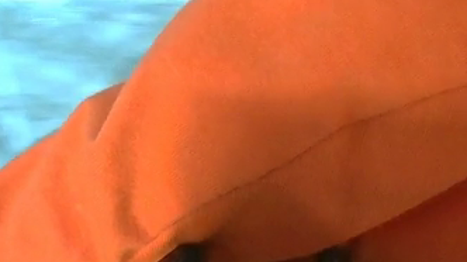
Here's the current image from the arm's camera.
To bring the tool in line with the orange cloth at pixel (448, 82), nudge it right.
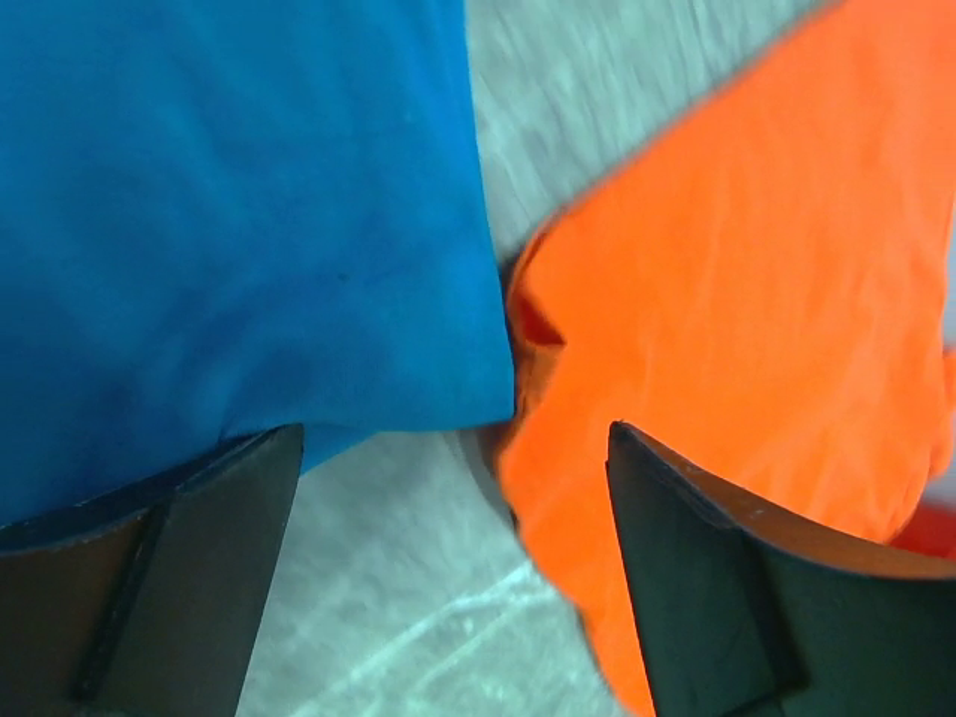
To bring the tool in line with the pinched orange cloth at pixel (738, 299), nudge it right.
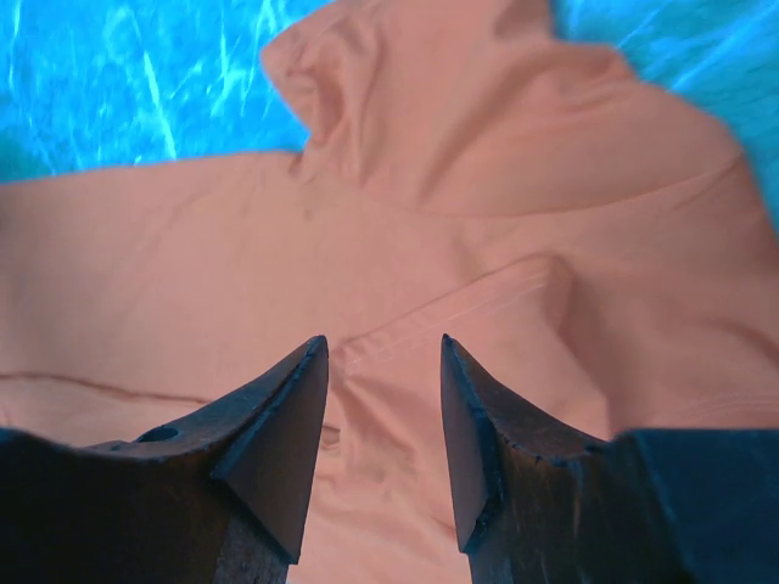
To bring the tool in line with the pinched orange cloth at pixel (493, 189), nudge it right.
